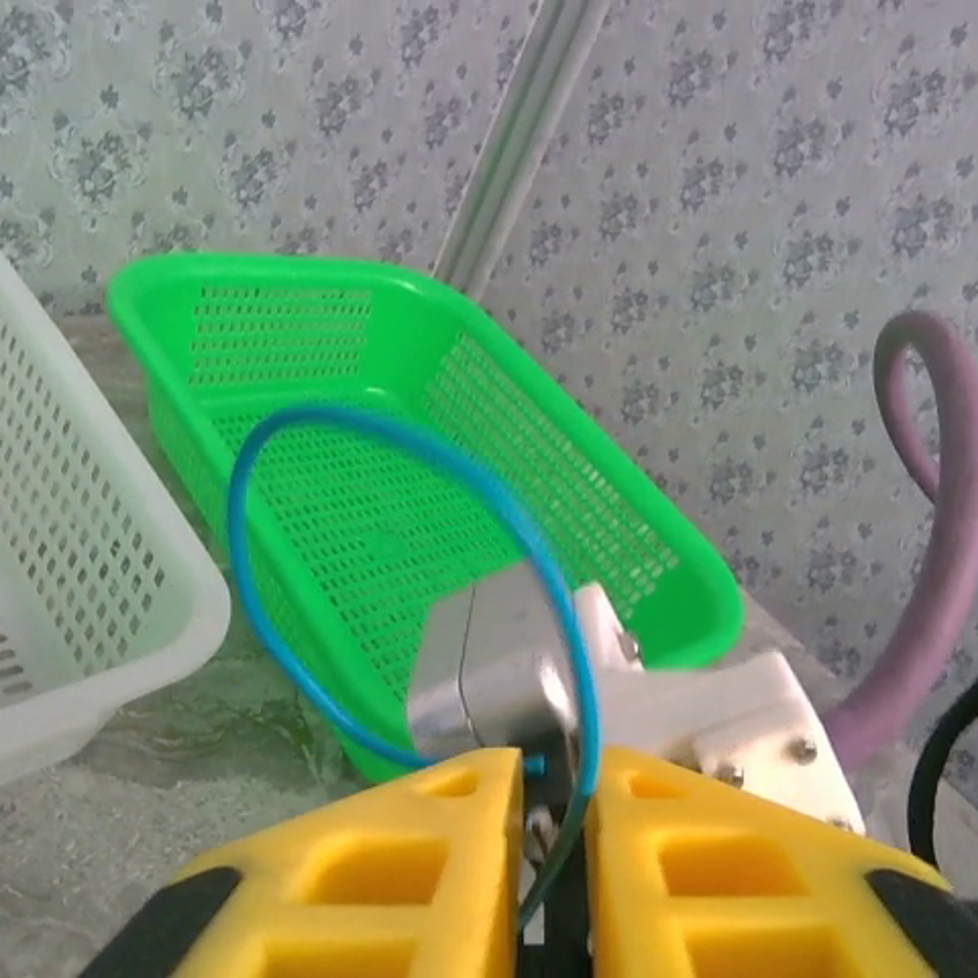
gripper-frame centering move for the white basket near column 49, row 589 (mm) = left 230; down 126
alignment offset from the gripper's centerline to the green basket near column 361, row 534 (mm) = left 120; down 174
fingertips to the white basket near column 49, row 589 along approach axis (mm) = 237
